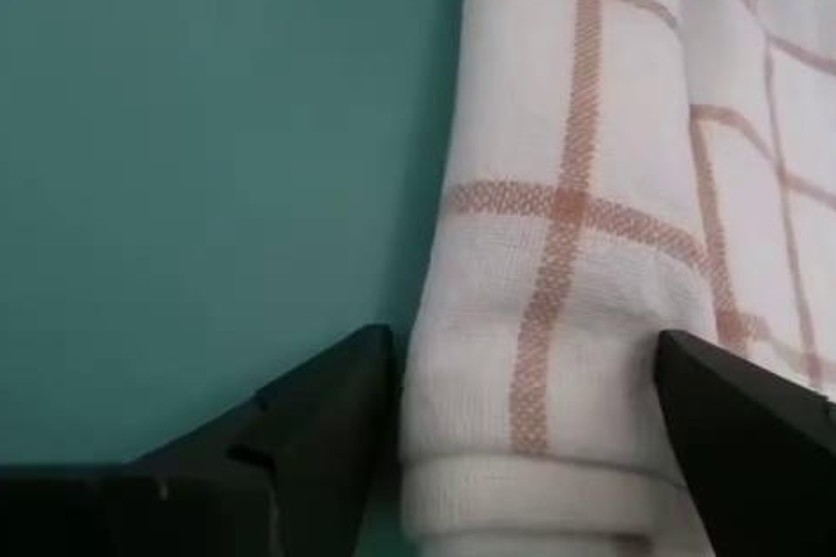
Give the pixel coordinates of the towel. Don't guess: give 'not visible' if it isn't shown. 638,253
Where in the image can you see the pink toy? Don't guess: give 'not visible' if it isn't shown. not visible
